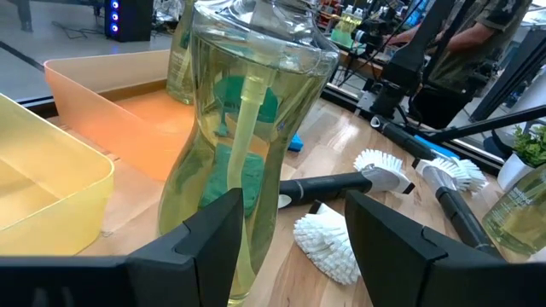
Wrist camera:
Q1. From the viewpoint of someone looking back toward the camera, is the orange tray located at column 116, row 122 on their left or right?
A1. right

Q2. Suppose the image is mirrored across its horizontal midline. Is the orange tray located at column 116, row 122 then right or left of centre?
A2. left

